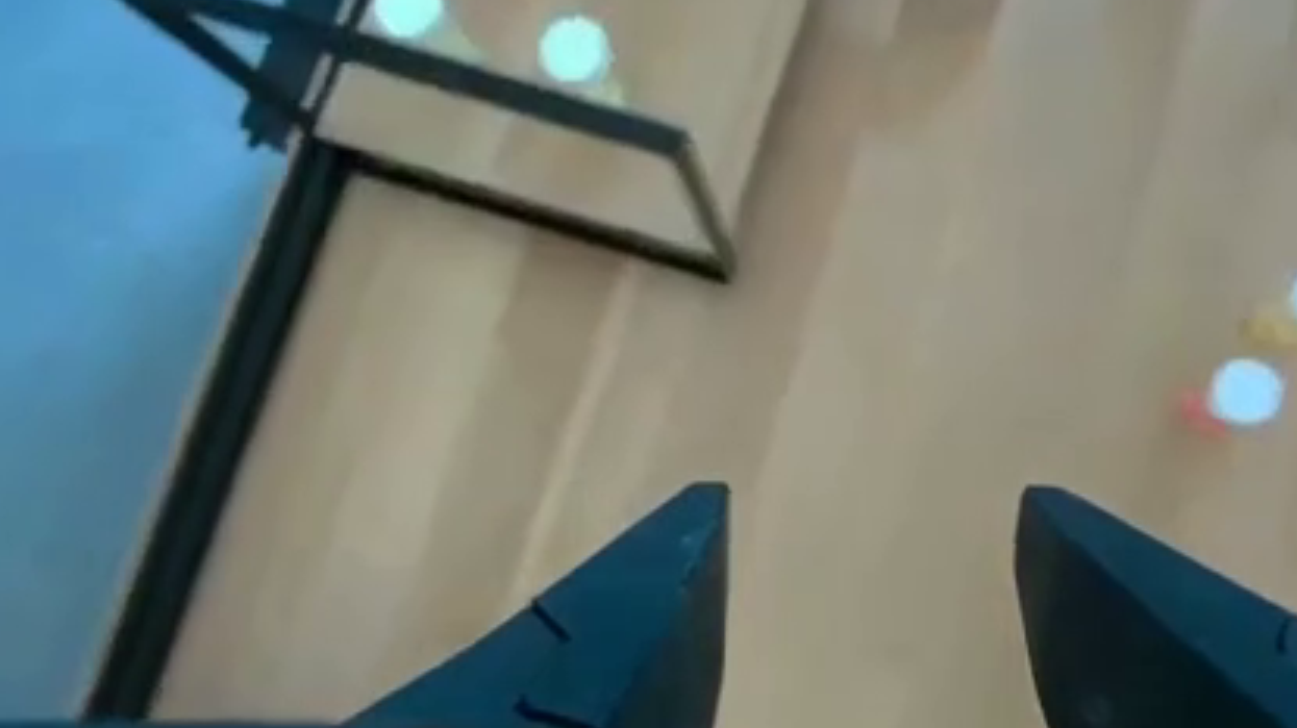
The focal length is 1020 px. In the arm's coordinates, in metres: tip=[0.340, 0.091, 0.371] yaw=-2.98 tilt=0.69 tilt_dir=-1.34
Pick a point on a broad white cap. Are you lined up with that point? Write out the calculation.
Broad white cap: at (1245, 398)
Going straight down, the gripper lands at: (858, 676)
Error right in the image ≈ 0.161 m
Error up in the image ≈ 0.105 m
Image right, in the arm's axes = (cos(yaw), sin(yaw)) = (cos(-2.98), sin(-2.98)) = (-0.987, -0.161)
Image up, in the arm's axes = (-sin(yaw), cos(yaw)) = (0.161, -0.987)
Move = error right · image right + error up · image up = 0.161 · (-0.987, -0.161) + 0.105 · (0.161, -0.987) = (-0.142, -0.130) m
Target = tip + move = (0.340, 0.091) + (-0.142, -0.130) = (0.198, -0.039) m
Distance to move = √((-0.142)² + (-0.130)²) = 0.193 m
Lined up (within 0.02 m)? 0.193 ≥ 0.02, so no
